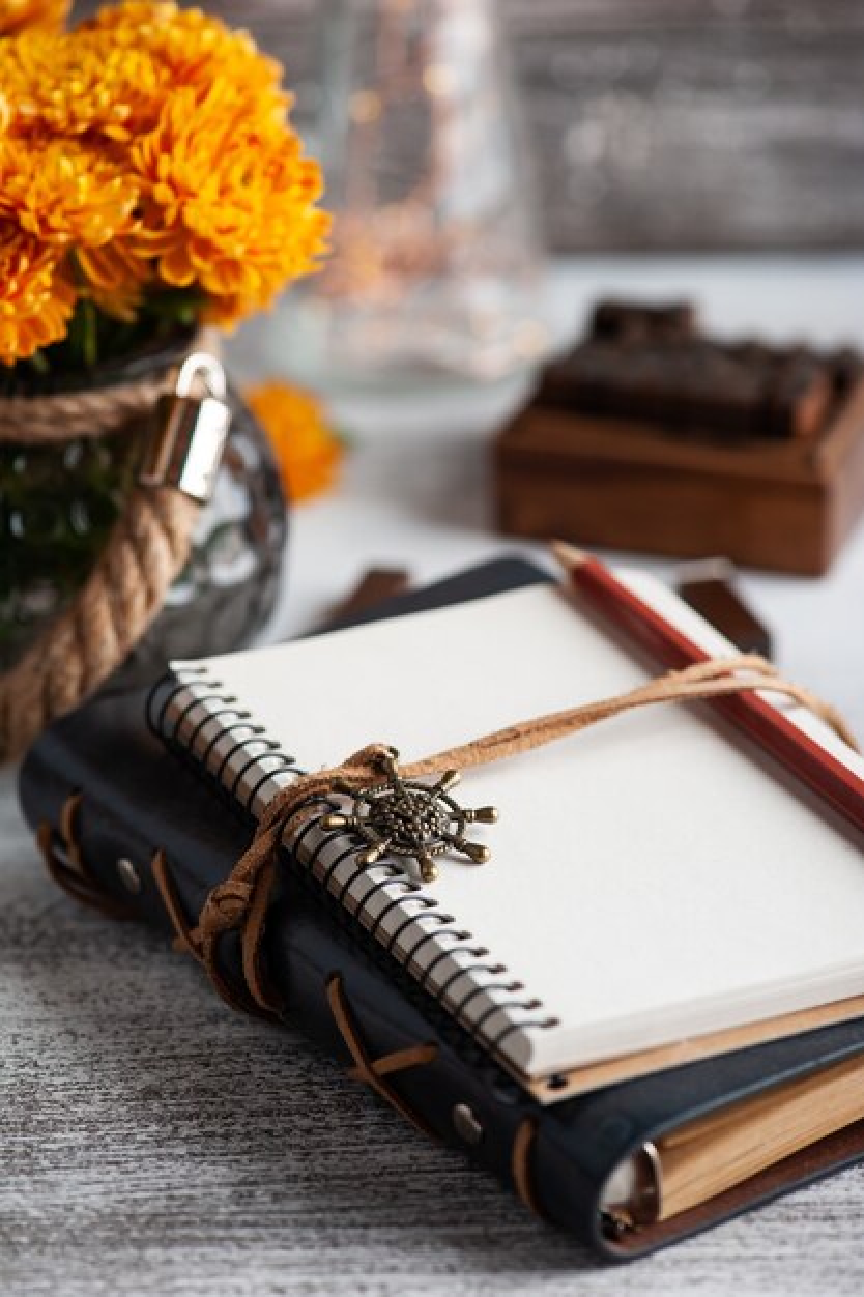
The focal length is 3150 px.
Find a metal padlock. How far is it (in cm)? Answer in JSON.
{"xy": [191, 431], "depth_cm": 73.0}
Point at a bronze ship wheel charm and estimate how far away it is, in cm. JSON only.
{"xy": [411, 819], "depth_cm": 63.2}
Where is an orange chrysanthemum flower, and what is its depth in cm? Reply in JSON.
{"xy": [228, 204], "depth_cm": 70.3}
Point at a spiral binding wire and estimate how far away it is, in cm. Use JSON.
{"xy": [313, 848], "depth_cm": 63.6}
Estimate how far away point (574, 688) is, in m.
0.694
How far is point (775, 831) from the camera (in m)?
0.641
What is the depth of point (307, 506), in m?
0.912
